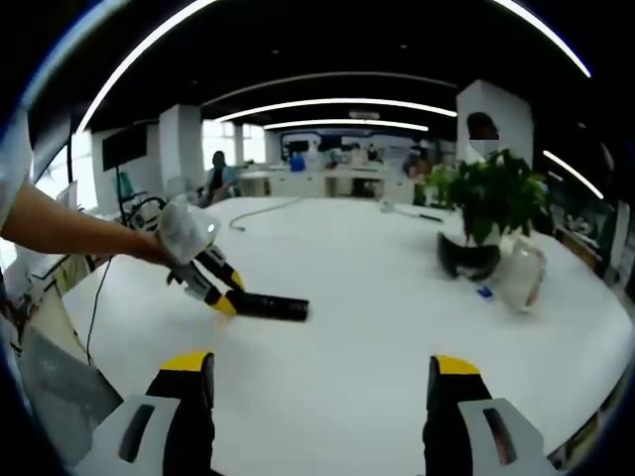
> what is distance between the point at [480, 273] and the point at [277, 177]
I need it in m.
Somewhere around 2.66 m.
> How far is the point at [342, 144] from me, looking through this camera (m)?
Roughly 4.13 m.
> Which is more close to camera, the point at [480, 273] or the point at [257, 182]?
Looks like the point at [480, 273].
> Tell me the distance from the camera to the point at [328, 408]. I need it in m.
Roughly 0.19 m.
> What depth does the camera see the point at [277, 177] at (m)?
The camera is 2.61 m from the point at [277, 177].
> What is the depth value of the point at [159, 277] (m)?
Close to 0.43 m.
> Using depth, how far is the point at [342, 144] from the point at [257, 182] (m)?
They're about 2.11 m apart.
